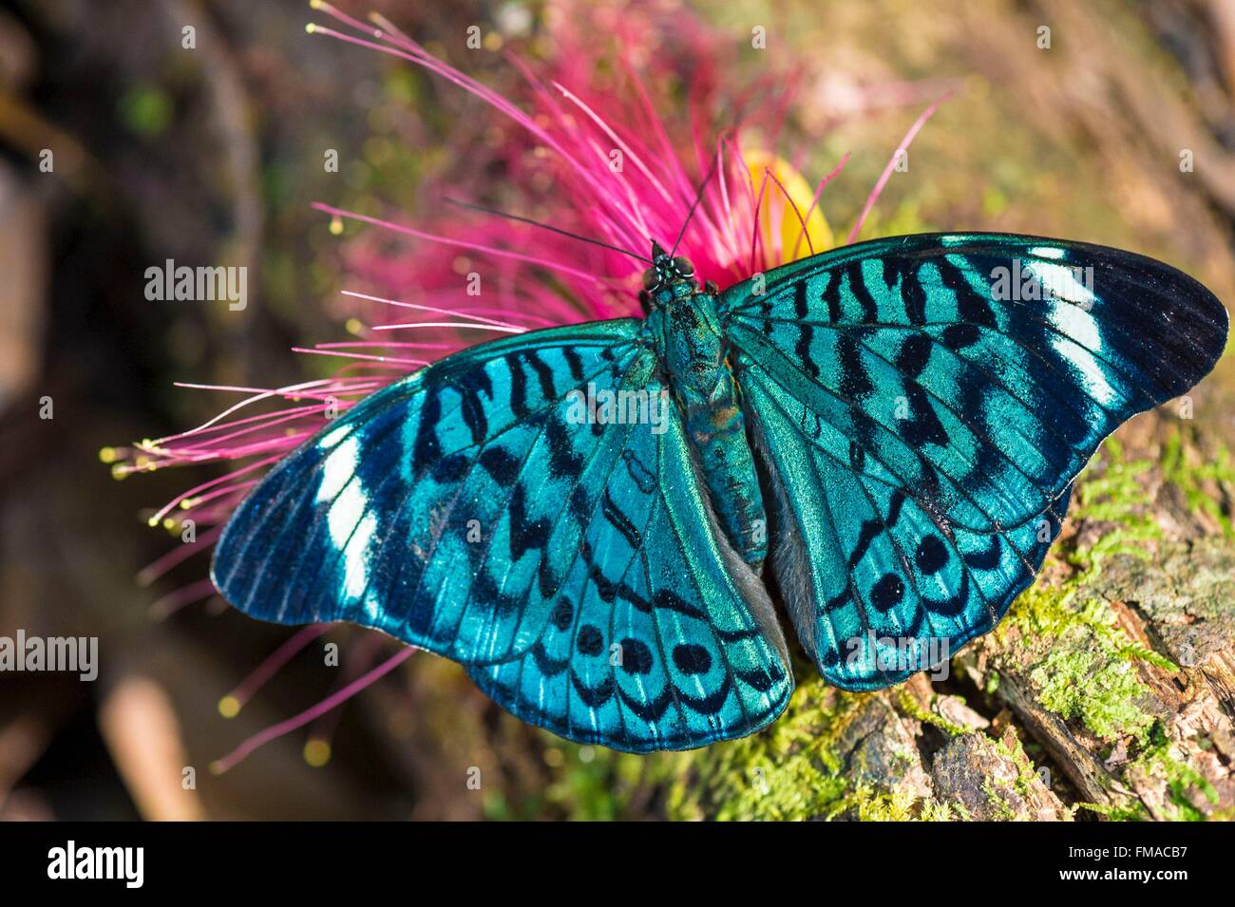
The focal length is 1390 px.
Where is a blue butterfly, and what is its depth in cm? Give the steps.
Location: (724, 478)
Edges: (235, 604), (1221, 351)
Size in pixels = sqrt((1221 - 235)^2 + (604 - 351)^2) = 1018 px
Real size: about 6.8 cm
Depth = focal length * real size / size in pixels = 1390 * 6.8 / 1018 = 9.3 cm
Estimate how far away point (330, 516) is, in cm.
9.1
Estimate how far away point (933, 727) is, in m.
0.10
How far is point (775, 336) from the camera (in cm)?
9.7
